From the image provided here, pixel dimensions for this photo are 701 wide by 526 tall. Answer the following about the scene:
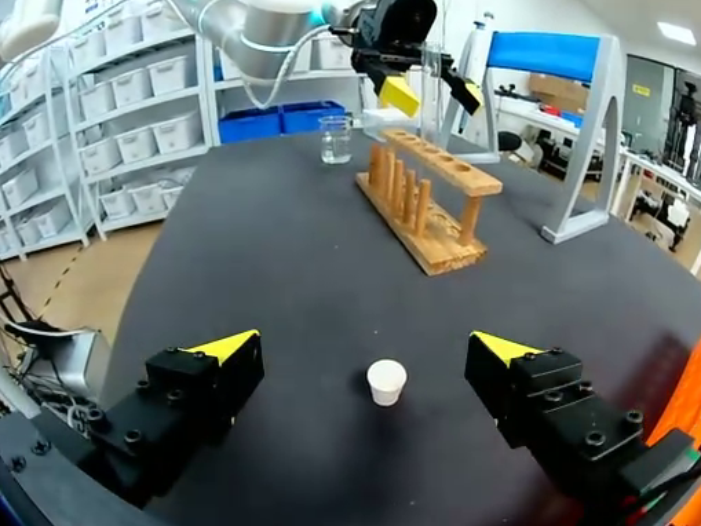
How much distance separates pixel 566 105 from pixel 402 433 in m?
3.54

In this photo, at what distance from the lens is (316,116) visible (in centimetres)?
167.1

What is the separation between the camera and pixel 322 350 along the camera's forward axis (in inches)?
7.94

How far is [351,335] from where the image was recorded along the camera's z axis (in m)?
0.21

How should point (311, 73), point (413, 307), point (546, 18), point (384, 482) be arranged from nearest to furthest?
1. point (384, 482)
2. point (413, 307)
3. point (311, 73)
4. point (546, 18)

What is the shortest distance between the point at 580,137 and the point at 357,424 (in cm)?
35.8

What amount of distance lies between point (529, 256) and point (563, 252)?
0.06m

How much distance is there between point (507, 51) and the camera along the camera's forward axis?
31.2 centimetres

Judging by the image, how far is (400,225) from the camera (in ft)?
1.01

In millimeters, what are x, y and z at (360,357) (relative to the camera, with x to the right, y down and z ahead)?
(6, 66, 196)

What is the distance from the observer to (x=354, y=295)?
24.7cm

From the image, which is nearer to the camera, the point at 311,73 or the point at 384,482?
the point at 384,482

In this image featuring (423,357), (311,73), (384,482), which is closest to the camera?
(384,482)

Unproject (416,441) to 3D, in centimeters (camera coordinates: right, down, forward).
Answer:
(3.6, 10.5, 14.3)

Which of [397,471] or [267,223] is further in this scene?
[267,223]

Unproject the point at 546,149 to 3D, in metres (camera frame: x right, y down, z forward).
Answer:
(2.271, -1.272, 2.626)

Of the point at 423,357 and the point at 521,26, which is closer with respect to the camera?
the point at 423,357

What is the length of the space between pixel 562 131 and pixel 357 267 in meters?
1.99

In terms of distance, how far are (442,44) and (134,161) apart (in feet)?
9.20

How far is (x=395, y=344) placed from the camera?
203mm

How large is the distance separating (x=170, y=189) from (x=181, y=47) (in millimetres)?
1157

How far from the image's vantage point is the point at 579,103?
2.02 metres

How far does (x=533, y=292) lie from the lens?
0.756 feet
